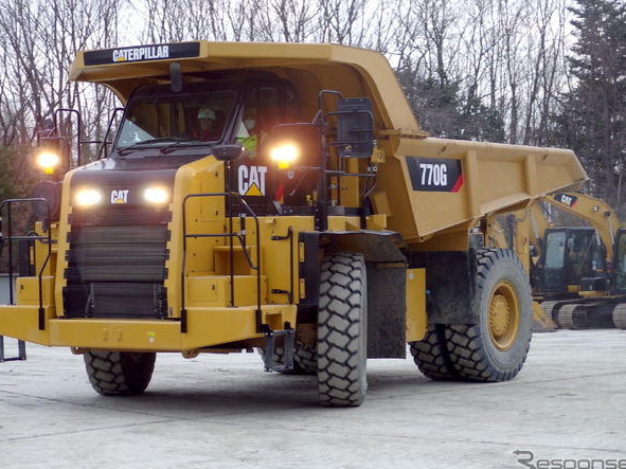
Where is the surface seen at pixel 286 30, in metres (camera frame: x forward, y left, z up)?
(35.75, 0.82, 6.35)

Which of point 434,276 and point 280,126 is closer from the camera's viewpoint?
point 280,126

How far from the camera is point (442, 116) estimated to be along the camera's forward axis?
3806 cm

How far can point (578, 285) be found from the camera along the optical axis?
92.3 ft

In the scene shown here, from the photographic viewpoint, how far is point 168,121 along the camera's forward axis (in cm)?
1055

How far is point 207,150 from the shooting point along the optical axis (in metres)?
10.0

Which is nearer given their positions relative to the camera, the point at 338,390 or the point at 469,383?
the point at 338,390

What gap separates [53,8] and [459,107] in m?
14.2

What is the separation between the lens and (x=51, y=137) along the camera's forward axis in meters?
10.8

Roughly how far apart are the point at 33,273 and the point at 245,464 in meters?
4.12

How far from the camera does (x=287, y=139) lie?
1007cm

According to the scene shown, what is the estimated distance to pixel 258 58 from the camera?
10.0 m

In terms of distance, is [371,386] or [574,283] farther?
[574,283]

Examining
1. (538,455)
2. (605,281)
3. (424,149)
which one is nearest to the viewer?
(538,455)

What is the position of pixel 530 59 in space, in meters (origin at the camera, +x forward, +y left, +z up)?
(43.69, -8.23, 6.62)

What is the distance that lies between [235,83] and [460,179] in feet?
9.65

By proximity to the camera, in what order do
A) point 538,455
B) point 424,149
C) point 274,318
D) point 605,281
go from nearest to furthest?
1. point 538,455
2. point 274,318
3. point 424,149
4. point 605,281

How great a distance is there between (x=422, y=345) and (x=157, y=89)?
4.05 metres

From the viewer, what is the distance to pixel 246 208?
9.30 meters

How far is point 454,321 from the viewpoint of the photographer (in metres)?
11.9

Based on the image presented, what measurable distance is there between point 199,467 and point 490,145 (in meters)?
6.55

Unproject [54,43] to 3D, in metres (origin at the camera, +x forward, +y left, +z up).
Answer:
(35.16, 7.90, 5.83)

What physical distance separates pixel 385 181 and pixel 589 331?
49.7ft
